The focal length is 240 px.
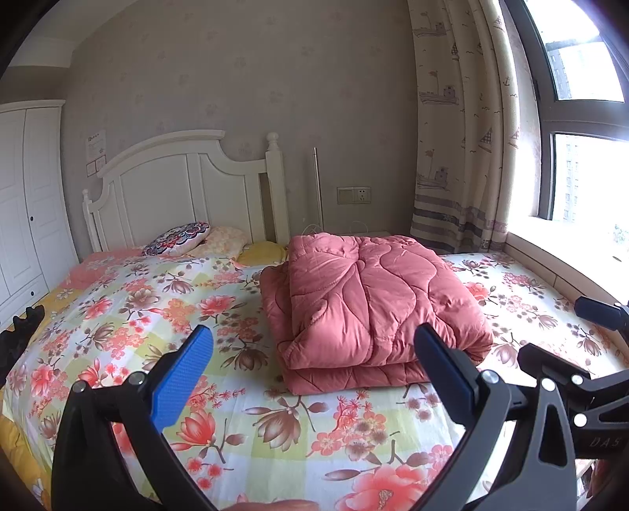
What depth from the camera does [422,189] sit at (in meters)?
1.015

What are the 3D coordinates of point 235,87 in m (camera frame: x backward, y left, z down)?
(-1.082, 0.453, -0.995)

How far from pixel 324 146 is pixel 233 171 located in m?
0.521

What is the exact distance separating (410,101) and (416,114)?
0.082 m

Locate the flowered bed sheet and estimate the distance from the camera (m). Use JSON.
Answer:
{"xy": [275, 425], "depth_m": 0.220}

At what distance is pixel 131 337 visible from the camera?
321mm

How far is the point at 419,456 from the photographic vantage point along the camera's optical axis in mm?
157

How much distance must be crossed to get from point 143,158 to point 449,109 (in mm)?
1720

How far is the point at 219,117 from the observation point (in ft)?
3.759

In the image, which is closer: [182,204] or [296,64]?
[296,64]

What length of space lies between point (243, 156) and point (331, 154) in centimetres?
48.7

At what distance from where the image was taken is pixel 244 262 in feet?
3.604

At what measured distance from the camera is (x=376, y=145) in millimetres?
1194

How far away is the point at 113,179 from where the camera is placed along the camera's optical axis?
1.191m

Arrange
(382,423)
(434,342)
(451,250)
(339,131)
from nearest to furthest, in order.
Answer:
(434,342)
(382,423)
(451,250)
(339,131)

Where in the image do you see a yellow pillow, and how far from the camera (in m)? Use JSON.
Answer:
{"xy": [262, 252], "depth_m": 1.209}

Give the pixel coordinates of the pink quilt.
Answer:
(370, 303)

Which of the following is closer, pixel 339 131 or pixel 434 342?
pixel 434 342

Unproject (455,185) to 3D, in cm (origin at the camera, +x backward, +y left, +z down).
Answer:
(-87.4, -59.8, -31.8)

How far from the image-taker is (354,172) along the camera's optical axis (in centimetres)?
124.9
